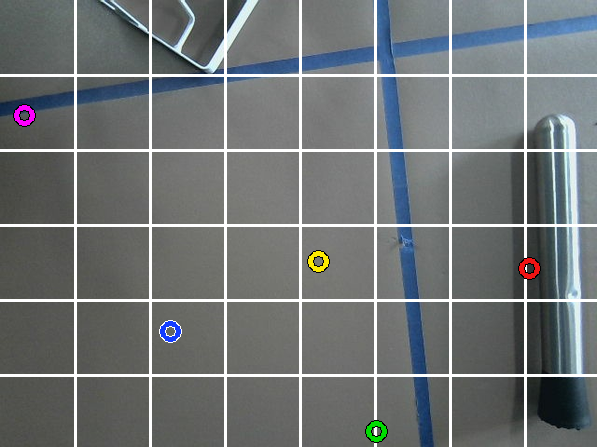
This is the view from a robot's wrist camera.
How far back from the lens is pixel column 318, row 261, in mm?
313 mm.
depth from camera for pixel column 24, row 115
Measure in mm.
317 mm.
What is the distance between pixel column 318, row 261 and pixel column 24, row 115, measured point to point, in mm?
241 mm.
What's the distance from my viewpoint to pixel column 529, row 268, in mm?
304 mm.
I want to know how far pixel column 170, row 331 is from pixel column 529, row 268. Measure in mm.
263 mm.
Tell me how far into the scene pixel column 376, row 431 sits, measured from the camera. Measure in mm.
321 mm.
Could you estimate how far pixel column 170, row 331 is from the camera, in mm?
324 mm.
